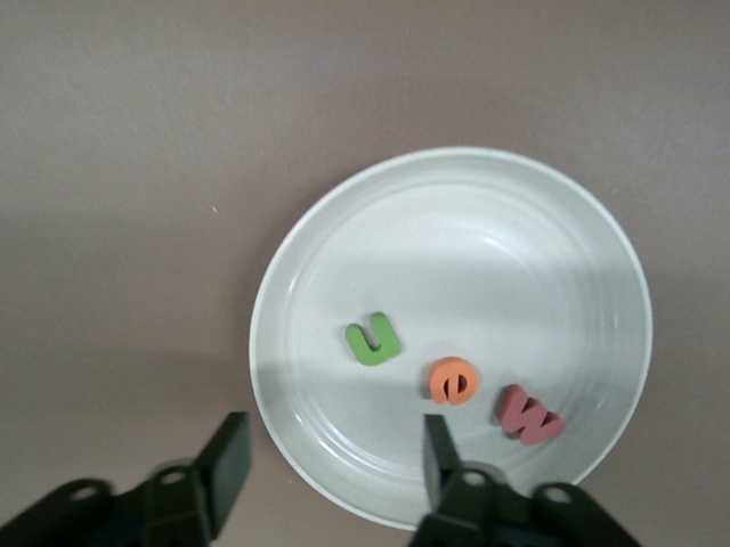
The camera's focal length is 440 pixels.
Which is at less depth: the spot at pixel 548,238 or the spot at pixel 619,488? The spot at pixel 548,238.
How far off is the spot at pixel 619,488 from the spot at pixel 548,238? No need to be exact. 167 mm.
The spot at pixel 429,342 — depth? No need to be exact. 236 mm.
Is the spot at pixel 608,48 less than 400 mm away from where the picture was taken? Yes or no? Yes.
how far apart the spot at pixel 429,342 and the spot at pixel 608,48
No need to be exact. 175 mm.
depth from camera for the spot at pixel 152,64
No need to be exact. 216 mm.
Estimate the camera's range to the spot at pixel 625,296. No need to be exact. 218 mm.
